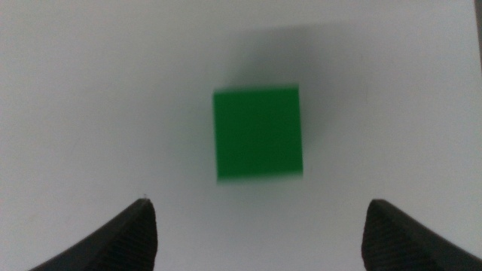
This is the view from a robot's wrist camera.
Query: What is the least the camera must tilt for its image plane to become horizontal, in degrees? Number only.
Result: 5
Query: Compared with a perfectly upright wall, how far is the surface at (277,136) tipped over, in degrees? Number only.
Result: 87
